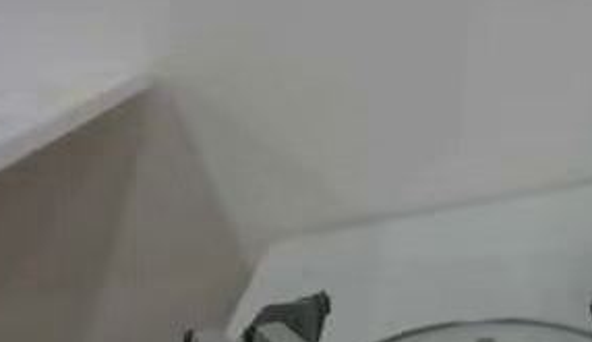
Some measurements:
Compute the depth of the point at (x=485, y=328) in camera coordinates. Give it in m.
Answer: about 0.473 meters
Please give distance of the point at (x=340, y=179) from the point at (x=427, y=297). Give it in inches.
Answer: about 8.1 inches
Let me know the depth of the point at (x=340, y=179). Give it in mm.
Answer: about 719 millimeters
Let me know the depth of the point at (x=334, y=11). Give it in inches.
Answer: about 25.7 inches
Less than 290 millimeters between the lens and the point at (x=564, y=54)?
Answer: no
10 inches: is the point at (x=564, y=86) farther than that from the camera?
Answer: yes
